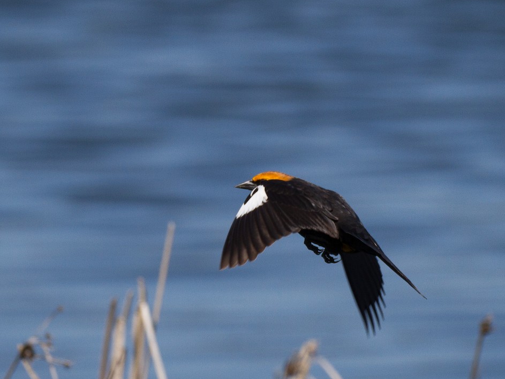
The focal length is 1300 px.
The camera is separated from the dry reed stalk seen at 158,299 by 1.43 meters.
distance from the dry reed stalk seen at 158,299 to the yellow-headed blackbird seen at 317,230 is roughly 0.21 meters
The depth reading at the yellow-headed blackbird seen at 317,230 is 1.52 meters.
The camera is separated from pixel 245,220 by 1.61 meters.
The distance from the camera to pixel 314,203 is 1.58 meters.
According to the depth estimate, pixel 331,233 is 1.52 meters from the camera.
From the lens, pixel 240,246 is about 1.52 meters away.
